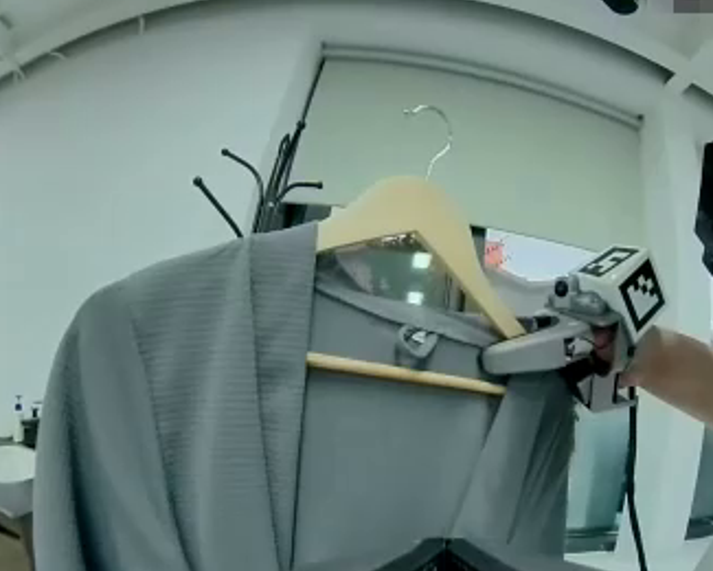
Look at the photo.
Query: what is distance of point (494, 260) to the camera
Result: 50.2 inches.
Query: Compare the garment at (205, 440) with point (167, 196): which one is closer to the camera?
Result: The garment at (205, 440).
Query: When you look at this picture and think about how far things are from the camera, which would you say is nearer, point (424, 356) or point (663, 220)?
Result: Point (424, 356).
